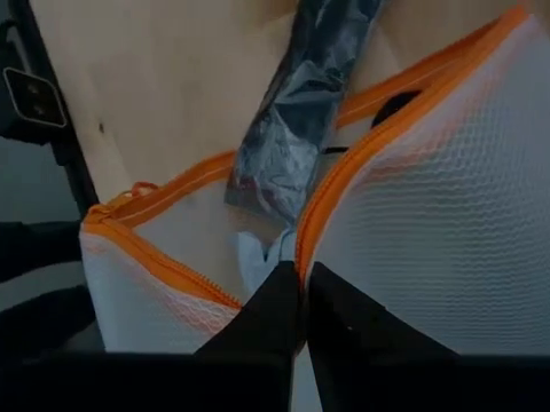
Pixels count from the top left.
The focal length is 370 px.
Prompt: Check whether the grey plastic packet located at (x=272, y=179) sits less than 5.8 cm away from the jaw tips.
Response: No

